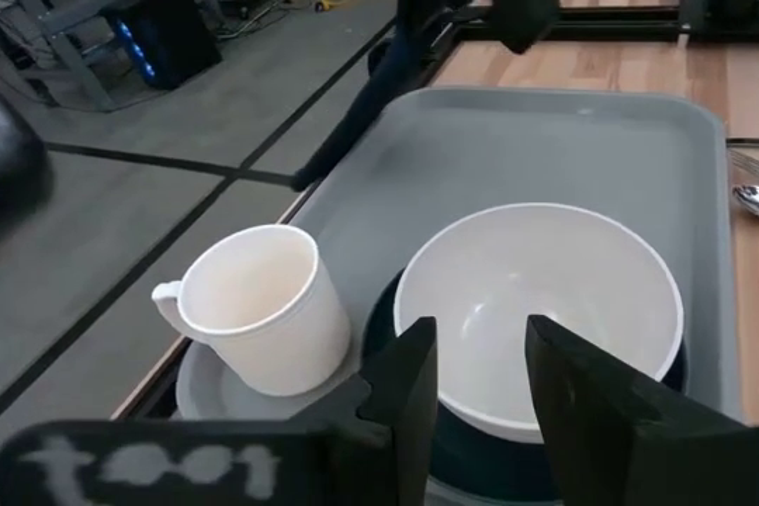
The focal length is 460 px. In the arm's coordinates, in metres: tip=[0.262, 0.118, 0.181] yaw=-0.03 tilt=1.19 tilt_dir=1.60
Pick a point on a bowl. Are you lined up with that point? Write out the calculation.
Bowl: pixel (530, 259)
Where the gripper would land if lowered vertically: below the picture
Error right in the picture ≈ 0.029 m
Error up in the picture ≈ 0.157 m
Picture right, in the arm's axes = (cos(yaw), sin(yaw)) = (cos(-0.03), sin(-0.03)) = (1.000, -0.030)
Picture up, in the arm's axes = (-sin(yaw), cos(yaw)) = (0.030, 1.000)
Move = error right × picture right + error up × picture up = 0.029 × (1.000, -0.030) + 0.157 × (0.030, 1.000) = (0.034, 0.156) m
Target = tip + move = (0.262, 0.118) + (0.034, 0.156) = (0.296, 0.274) m
Length of the move = √(0.034² + 0.156²) = 0.160 m
Lined up (within 0.02 m)? 0.160 ≥ 0.02, so no
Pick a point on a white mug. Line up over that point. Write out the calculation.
White mug: pixel (252, 302)
Where the gripper would land if lowered vertically: below the picture
Error right in the picture ≈ -0.161 m
Error up in the picture ≈ 0.141 m
Picture right, in the arm's axes = (cos(yaw), sin(yaw)) = (cos(-0.03), sin(-0.03)) = (1.000, -0.030)
Picture up, in the arm's axes = (-sin(yaw), cos(yaw)) = (0.030, 1.000)
Move = error right × picture right + error up × picture up = -0.161 × (1.000, -0.030) + 0.141 × (0.030, 1.000) = (-0.157, 0.146) m
Target = tip + move = (0.262, 0.118) + (-0.157, 0.146) = (0.105, 0.264) m
Length of the move = √((-0.157)² + 0.146²) = 0.214 m
Lined up to begin with (within 0.02 m)? 0.214 ≥ 0.02, so no
